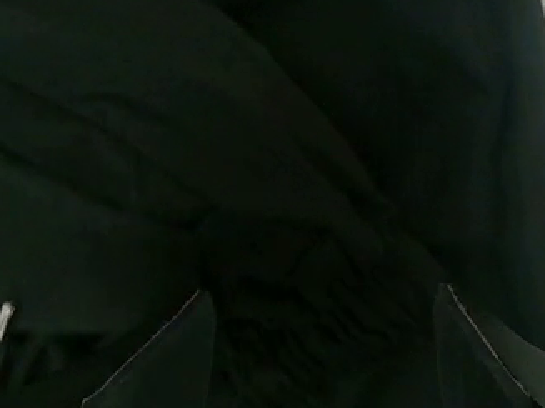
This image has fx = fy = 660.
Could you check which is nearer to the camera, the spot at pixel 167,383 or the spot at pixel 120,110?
the spot at pixel 167,383

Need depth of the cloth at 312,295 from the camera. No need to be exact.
0.18 m

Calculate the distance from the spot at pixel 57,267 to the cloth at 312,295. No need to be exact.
0.06 m

